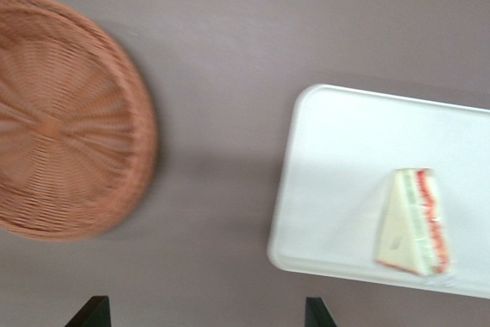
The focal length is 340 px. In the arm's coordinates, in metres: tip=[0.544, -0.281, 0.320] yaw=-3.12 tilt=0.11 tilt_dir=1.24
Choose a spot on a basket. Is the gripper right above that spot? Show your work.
Basket: pixel (57, 128)
Spot straight below the gripper: (233, 172)
Error right in the image ≈ -0.236 m
Error up in the image ≈ 0.063 m
Image right, in the arm's axes = (cos(yaw), sin(yaw)) = (cos(-3.12), sin(-3.12)) = (-1.000, -0.022)
Image up, in the arm's axes = (-sin(yaw), cos(yaw)) = (0.022, -1.000)
Move = error right × image right + error up × image up = -0.236 × (-1.000, -0.022) + 0.063 × (0.022, -1.000) = (0.237, -0.058) m
Target = tip + move = (0.544, -0.281) + (0.237, -0.058) = (0.781, -0.339) m
Distance to move = √(0.237² + (-0.058)²) = 0.244 m
Lined up (within 0.02 m)? 0.244 ≥ 0.02, so no
